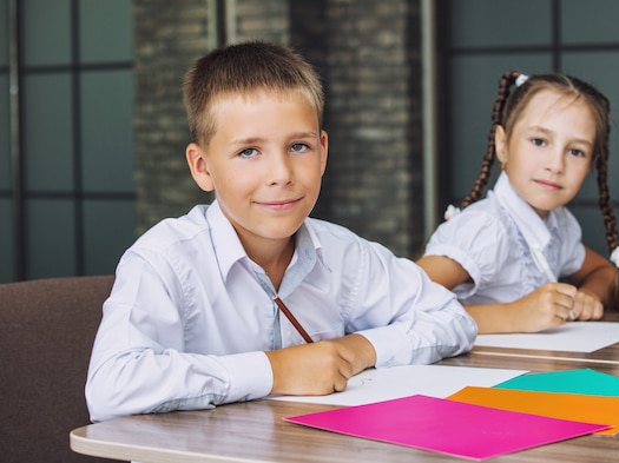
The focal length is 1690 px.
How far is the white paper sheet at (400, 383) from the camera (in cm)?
169.4
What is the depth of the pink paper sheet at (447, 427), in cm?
148.4
